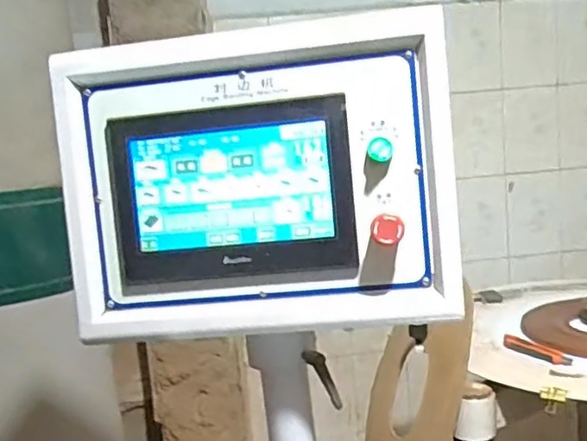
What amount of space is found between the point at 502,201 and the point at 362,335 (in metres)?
0.734

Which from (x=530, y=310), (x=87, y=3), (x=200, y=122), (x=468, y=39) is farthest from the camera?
(x=468, y=39)

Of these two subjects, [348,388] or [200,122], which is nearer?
[200,122]

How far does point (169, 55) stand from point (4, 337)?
111.4 cm

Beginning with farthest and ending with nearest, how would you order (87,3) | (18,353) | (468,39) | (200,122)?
1. (468,39)
2. (87,3)
3. (18,353)
4. (200,122)

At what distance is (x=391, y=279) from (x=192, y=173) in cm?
25.6

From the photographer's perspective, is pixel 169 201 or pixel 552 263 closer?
pixel 169 201

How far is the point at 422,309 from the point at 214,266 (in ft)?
0.781

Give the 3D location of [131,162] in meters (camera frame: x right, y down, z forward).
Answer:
(-0.186, -0.067, 0.708)

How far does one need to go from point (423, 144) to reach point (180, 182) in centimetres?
27.5

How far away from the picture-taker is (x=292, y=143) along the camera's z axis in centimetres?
68.2

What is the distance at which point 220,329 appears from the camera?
2.315 feet

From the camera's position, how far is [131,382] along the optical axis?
2.126m

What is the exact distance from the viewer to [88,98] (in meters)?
0.718

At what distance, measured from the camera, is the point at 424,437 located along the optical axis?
1133 mm

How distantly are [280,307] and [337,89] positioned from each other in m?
0.250

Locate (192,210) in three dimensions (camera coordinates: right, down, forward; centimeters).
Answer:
(-11.5, -1.1, 70.5)

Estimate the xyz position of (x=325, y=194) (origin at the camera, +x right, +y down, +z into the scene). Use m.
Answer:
(0.036, -0.029, 0.679)

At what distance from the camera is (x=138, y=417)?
212.2cm

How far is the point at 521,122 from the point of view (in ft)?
7.431

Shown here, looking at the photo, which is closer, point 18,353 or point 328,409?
point 18,353

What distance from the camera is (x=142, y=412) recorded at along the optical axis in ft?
7.124

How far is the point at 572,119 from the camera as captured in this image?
7.390 ft
